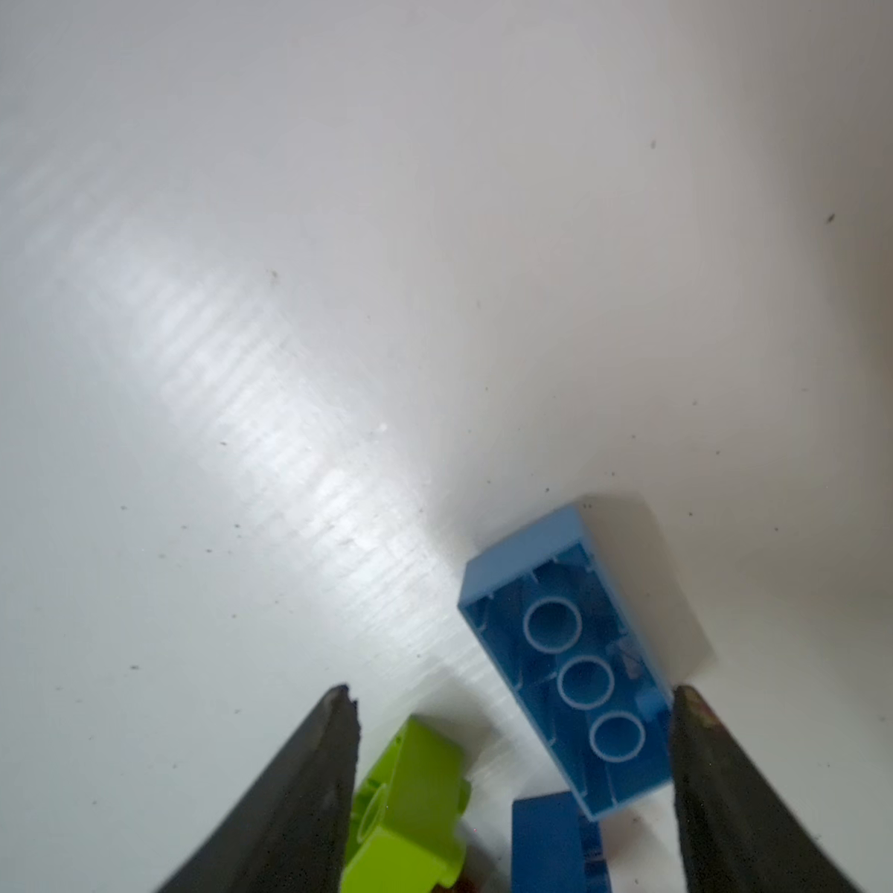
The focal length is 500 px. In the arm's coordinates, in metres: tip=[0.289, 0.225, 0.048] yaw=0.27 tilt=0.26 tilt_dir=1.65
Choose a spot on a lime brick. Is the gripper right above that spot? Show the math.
Lime brick: at (405, 811)
Going straight down, the gripper lands at: (508, 659)
Offset right in the picture: about -0.025 m
Offset up in the picture: about -0.038 m
Picture right, in the arm's axes = (cos(yaw), sin(yaw)) = (cos(0.27), sin(0.27)) = (0.964, 0.267)
Picture up, in the arm's axes = (-sin(yaw), cos(yaw)) = (-0.267, 0.964)
Move = offset right * picture right + offset up * picture up = -0.025 * (0.964, 0.267) + (-0.038) * (-0.267, 0.964) = (-0.014, -0.043) m
Goal = tip + move = (0.289, 0.225) + (-0.014, -0.043) = (0.275, 0.182) m
Distance to move = sqrt((-0.014)^2 + (-0.043)^2) = 0.045 m
Lined up (within 0.02 m)? 0.045 >= 0.02, so no
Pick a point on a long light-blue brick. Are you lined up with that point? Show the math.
Long light-blue brick: at (568, 664)
Going straight down, the gripper lands at: (508, 659)
Offset right in the picture: about 0.013 m
Offset up in the picture: about -0.001 m
Picture right, in the arm's axes = (cos(yaw), sin(yaw)) = (cos(0.27), sin(0.27)) = (0.964, 0.267)
Picture up, in the arm's axes = (-sin(yaw), cos(yaw)) = (-0.267, 0.964)
Move = offset right * picture right + offset up * picture up = 0.013 * (0.964, 0.267) + (-0.001) * (-0.267, 0.964) = (0.013, 0.003) m
Goal = tip + move = (0.289, 0.225) + (0.013, 0.003) = (0.302, 0.228) m
Distance to move = sqrt(0.013^2 + 0.003^2) = 0.013 m
Lined up (within 0.02 m)? 0.013 < 0.02, so yes
